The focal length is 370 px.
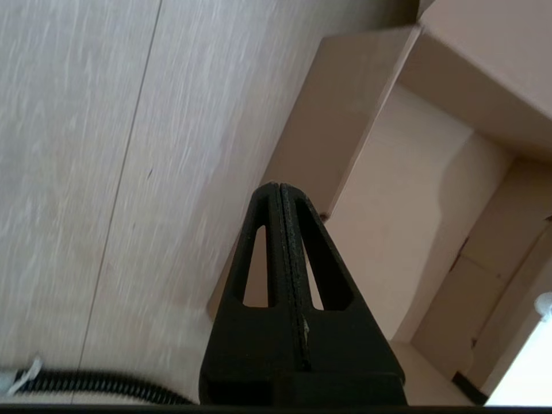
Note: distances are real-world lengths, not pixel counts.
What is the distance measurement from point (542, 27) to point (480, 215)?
9.92 inches

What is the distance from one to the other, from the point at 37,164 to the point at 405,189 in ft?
1.308

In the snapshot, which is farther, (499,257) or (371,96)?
(499,257)

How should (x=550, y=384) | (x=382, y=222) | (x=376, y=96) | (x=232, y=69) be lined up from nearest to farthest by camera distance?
(x=376, y=96)
(x=232, y=69)
(x=382, y=222)
(x=550, y=384)

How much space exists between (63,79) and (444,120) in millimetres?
404

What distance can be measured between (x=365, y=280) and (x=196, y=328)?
223 millimetres

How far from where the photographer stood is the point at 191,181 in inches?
14.22

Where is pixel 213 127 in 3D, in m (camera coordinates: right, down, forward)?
(-0.061, -0.075, 0.350)

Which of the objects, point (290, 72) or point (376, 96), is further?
point (290, 72)

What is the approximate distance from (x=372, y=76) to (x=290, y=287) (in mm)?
229

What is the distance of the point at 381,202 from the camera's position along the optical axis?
1.525ft

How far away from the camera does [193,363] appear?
0.435 metres

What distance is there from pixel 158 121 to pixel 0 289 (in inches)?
8.52

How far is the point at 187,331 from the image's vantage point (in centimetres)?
41.9

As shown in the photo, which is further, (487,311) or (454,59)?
(487,311)

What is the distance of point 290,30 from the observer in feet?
1.124

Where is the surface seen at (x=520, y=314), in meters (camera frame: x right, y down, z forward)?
(0.275, 0.123, 0.445)

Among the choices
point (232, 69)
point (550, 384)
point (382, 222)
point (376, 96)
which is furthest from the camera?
point (550, 384)

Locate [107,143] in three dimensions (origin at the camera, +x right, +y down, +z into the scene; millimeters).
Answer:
(-150, -57, 320)

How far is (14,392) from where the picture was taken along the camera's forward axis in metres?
0.349

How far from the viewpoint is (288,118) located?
1.208ft

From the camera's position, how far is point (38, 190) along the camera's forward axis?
31.2cm

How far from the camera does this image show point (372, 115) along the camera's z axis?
10.49 inches
